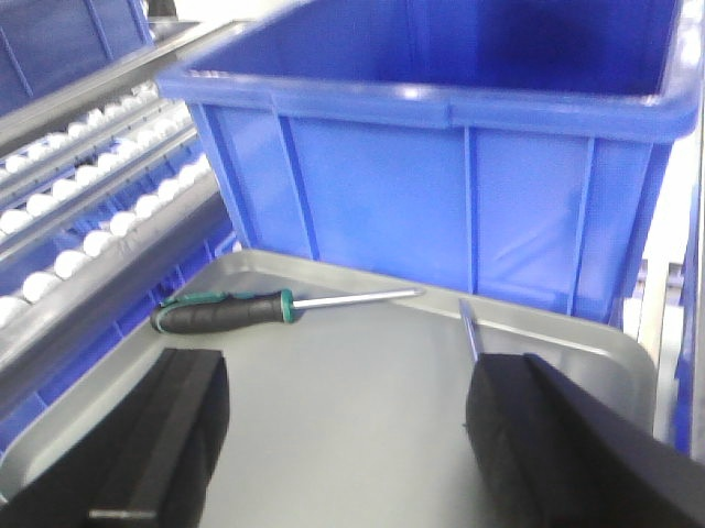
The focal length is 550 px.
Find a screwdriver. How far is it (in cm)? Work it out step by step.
Position in the image: (206, 312)
Opposite edges: (286, 289), (287, 322)
Size in pixels = √((287 − 286)² + (322 − 289)²) = 33 px
True size ≈ 2.5 cm
Distance = focal length × true size ÷ size in pixels = 550 × 2.5 ÷ 33 = 41.7 cm
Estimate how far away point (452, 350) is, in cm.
37.0
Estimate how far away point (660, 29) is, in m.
0.617
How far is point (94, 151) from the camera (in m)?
0.835
